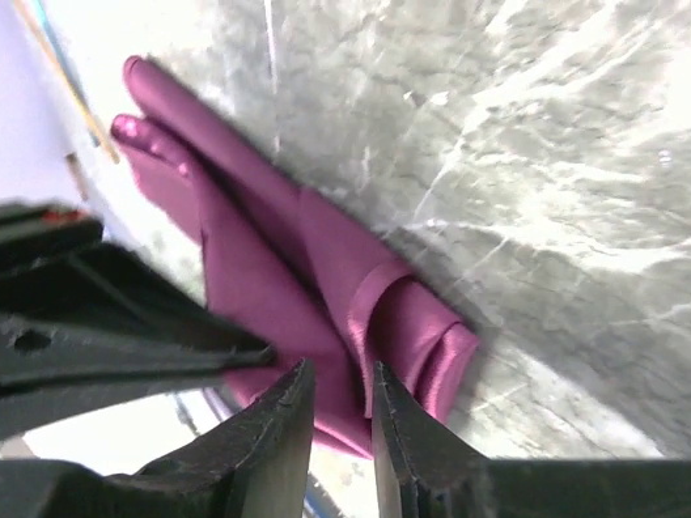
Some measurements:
Lateral shift needed to align the end effector with the cloth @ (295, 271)? left by 2.3 cm
the depth at the cloth? about 22.4 cm
